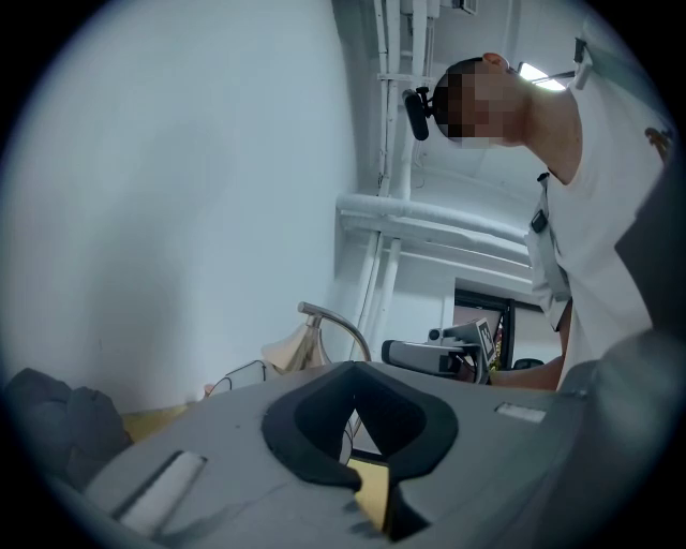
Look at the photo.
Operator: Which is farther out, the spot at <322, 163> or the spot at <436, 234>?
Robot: spot at <436, 234>
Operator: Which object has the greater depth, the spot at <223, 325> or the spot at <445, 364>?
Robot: spot at <223, 325>
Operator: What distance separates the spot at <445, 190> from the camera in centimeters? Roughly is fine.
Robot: 161
